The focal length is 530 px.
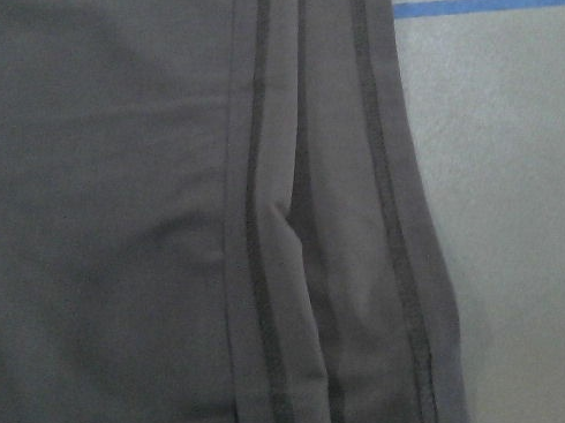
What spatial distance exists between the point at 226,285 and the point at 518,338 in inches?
4.94

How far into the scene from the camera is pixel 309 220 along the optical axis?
243 millimetres

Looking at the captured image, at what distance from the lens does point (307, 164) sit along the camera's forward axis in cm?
25.5

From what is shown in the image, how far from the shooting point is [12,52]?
301 millimetres

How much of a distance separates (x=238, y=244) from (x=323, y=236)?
3.8cm

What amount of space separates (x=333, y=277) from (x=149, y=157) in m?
0.108

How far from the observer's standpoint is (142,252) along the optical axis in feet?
0.799

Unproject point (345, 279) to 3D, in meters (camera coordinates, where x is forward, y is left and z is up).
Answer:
(0.228, -0.027, -0.029)

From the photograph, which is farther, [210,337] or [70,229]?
[70,229]

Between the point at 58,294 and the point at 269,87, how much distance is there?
141 mm

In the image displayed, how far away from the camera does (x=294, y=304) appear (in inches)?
8.78

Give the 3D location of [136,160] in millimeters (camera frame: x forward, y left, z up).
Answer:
(263, 71, 25)

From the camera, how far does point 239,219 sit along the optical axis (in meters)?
0.244

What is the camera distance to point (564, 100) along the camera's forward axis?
10.34 inches

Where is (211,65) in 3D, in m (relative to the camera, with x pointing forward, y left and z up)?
(0.285, 0.037, 0.077)

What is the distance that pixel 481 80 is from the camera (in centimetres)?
27.2

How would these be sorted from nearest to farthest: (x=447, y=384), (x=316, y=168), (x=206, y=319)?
(x=447, y=384)
(x=206, y=319)
(x=316, y=168)

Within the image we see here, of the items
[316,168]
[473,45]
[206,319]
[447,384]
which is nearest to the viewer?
[447,384]

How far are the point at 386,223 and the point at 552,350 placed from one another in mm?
87

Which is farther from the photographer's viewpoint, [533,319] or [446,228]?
[446,228]

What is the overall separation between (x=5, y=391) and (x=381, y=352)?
15.7 cm

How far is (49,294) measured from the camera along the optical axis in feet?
0.788

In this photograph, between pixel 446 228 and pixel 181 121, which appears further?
pixel 181 121
